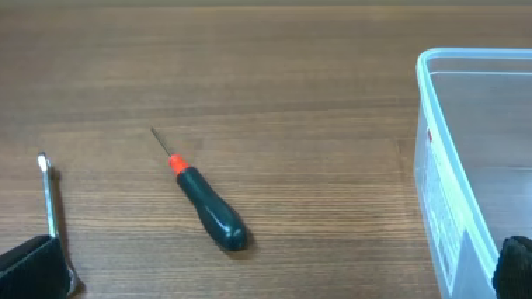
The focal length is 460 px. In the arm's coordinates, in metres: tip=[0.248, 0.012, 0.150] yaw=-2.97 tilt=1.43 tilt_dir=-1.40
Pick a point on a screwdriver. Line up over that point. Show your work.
Screwdriver: at (222, 222)
Spot straight below the gripper: below the image
Gap right in the image ≈ -0.040 m
Gap up in the image ≈ 0.137 m
Image right, in the arm's axes = (cos(yaw), sin(yaw)) = (cos(-2.97), sin(-2.97)) = (-0.985, -0.171)
Image up, in the arm's axes = (-sin(yaw), cos(yaw)) = (0.171, -0.985)
Move = gap right * image right + gap up * image up = -0.040 * (-0.985, -0.171) + 0.137 * (0.171, -0.985) = (0.063, -0.128) m
New position = tip + move = (0.248, 0.012) + (0.063, -0.128) = (0.311, -0.116) m
Length of the move = sqrt(0.063^2 + (-0.128)^2) = 0.143 m
Already lined up (within 0.02 m)? 0.143 >= 0.02, so no
